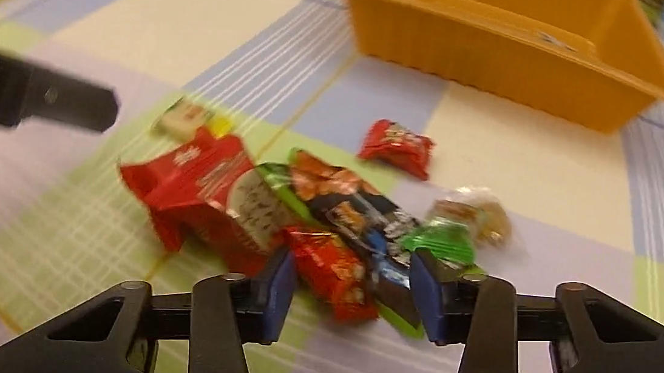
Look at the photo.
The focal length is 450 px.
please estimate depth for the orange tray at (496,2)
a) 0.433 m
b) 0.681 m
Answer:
a)
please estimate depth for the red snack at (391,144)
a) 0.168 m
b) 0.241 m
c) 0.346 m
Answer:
b)
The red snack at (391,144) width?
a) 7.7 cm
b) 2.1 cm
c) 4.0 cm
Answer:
b)
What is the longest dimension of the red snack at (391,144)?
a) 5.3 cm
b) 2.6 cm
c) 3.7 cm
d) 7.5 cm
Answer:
c)
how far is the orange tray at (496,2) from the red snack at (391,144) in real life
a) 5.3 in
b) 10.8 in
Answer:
b)
